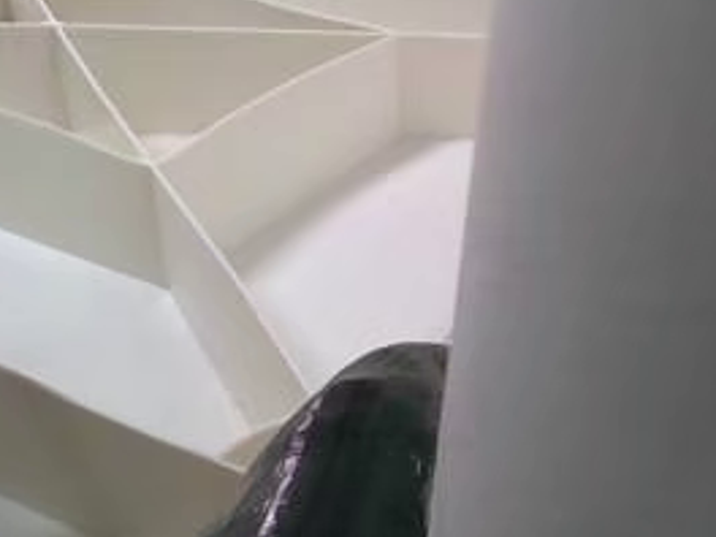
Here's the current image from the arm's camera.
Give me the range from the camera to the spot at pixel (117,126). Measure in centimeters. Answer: 31.8 centimeters or so.
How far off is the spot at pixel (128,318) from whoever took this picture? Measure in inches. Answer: Roughly 10.3 inches.
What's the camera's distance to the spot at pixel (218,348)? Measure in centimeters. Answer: It's about 23.7 centimeters away.
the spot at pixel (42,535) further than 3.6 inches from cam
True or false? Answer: True
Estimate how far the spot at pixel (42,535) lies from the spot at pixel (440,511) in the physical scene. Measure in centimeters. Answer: Just about 16.0 centimeters.
